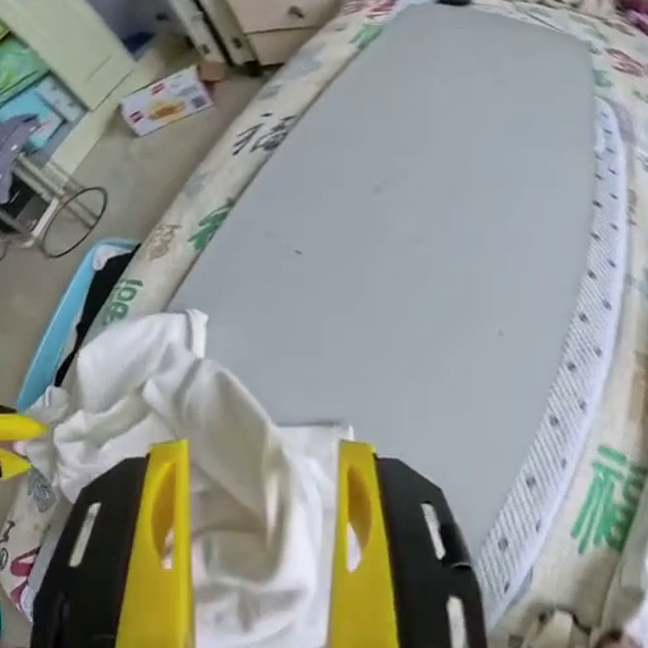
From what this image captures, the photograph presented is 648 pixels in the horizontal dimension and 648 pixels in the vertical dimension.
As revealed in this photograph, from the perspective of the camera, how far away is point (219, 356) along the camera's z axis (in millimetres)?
397

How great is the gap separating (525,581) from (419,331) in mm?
257

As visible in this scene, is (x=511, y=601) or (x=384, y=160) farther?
(x=384, y=160)

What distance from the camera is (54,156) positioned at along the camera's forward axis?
58.94 inches

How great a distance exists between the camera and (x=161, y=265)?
50.6 cm

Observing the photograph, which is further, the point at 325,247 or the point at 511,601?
the point at 325,247

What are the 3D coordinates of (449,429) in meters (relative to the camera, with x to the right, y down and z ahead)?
(0.117, 0.089, 0.323)

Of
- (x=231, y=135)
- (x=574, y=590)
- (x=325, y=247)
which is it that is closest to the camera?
(x=574, y=590)

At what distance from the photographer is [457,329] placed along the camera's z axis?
1.204 ft

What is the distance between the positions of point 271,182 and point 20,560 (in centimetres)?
64.4

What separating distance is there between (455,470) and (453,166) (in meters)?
0.372

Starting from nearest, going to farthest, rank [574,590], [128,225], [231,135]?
1. [574,590]
2. [231,135]
3. [128,225]

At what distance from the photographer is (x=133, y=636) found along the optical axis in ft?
0.140

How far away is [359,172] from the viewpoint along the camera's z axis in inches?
19.34

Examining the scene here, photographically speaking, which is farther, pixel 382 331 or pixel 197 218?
pixel 197 218

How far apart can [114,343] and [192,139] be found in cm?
137.3

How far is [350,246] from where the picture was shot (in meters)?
0.436

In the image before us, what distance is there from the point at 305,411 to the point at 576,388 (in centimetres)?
27.3

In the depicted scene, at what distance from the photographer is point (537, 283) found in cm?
38.2

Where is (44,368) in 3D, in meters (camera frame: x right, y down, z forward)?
(-0.711, 0.066, 0.781)

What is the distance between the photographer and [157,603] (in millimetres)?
51

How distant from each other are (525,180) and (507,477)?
0.367 metres

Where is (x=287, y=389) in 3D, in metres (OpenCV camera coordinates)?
(-0.037, 0.064, 0.363)
